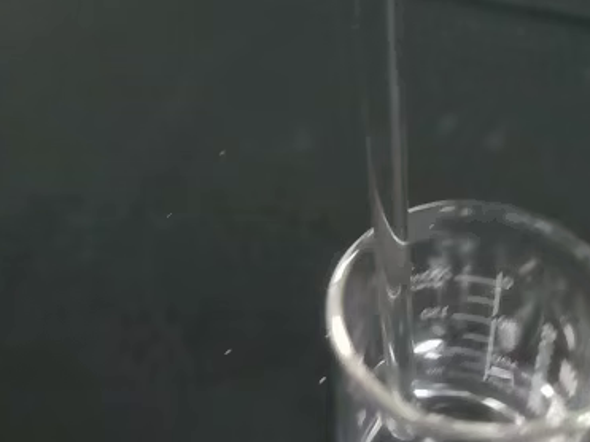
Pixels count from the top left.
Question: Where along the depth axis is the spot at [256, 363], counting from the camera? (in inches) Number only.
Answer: 13.4

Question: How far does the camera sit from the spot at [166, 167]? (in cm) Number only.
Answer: 41.0

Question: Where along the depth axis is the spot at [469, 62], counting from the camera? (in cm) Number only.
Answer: 44.5

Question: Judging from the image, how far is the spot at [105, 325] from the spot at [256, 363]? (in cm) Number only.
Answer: 5.9

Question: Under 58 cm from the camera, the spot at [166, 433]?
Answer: yes

